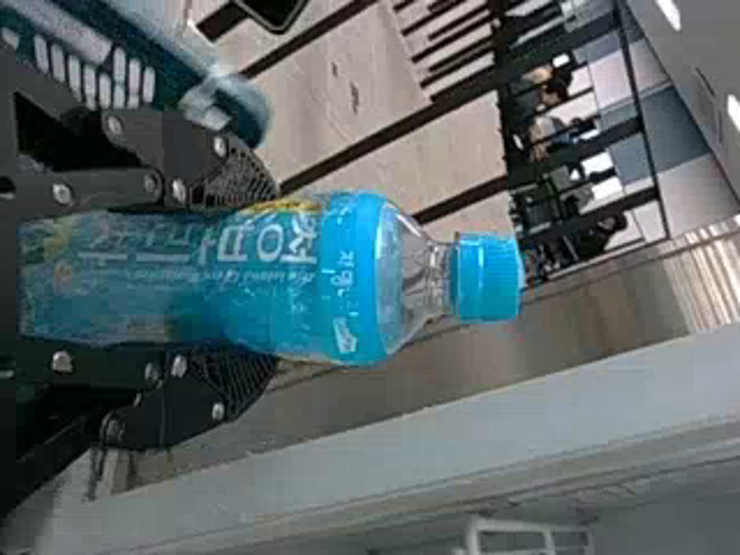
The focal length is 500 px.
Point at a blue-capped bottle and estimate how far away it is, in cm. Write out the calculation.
Position in the image: (315, 278)
Opposite edges: (271, 202), (271, 352)
Span in pixels = 352 − 202 = 150 px
True span ≈ 4.8 cm
Depth = focal length × true span ÷ span in pixels = 500 × 4.8 ÷ 150 = 16.0 cm
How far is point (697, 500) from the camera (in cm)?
52.4
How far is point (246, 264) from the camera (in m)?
0.152
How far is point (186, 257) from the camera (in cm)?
15.7
